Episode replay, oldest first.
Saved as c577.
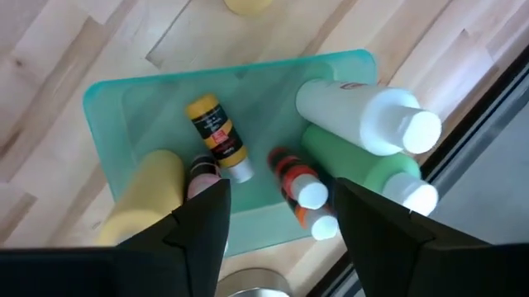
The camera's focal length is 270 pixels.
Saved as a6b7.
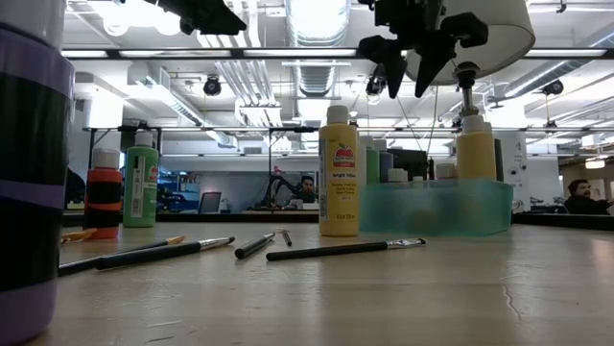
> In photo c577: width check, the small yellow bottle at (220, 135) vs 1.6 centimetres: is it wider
yes
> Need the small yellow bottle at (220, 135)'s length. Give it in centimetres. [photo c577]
9.9
